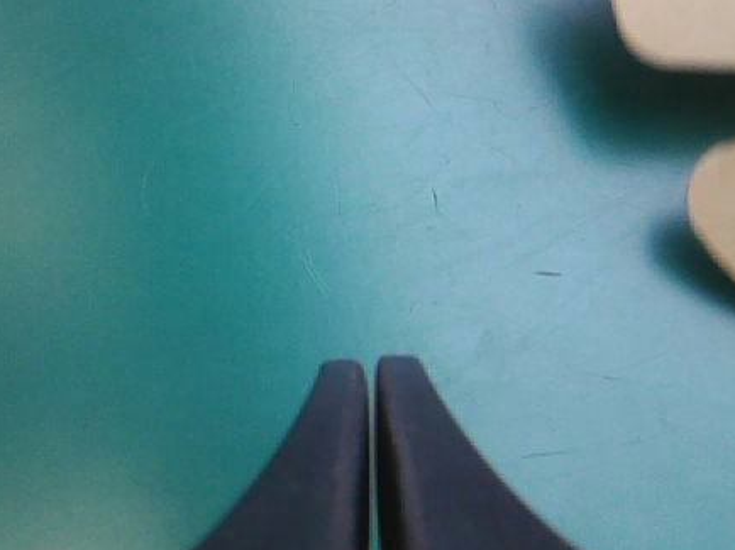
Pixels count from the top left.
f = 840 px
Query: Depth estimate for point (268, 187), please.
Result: ~32.4 centimetres
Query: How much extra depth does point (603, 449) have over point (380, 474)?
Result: ~18.5 centimetres
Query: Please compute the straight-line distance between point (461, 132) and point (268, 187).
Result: ~7.8 centimetres
